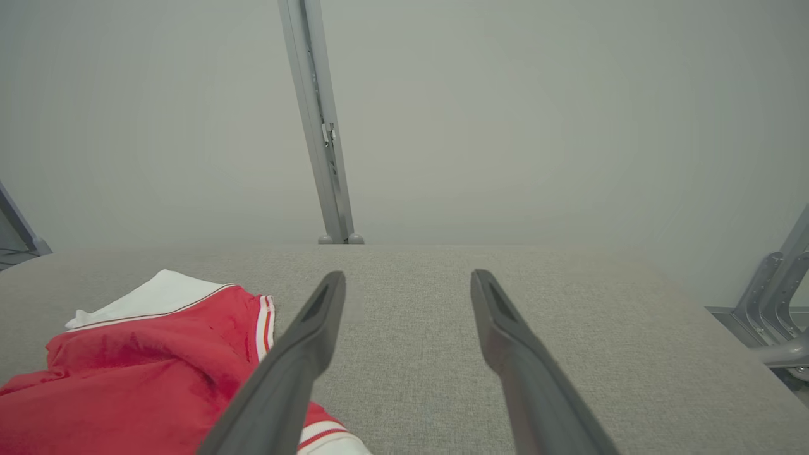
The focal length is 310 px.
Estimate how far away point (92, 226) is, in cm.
87.3
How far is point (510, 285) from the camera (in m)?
0.364
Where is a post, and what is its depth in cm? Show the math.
Position in the image: (316, 127)
Edges: (302, 124), (337, 118)
Span in the image = sqrt((337 - 302)^2 + (124 - 118)^2) = 36 px
Real span ≈ 7.4 cm
Depth = focal length * real span / span in the image = 310 * 7.4 / 36 = 63.7 cm
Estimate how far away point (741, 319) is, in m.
0.705
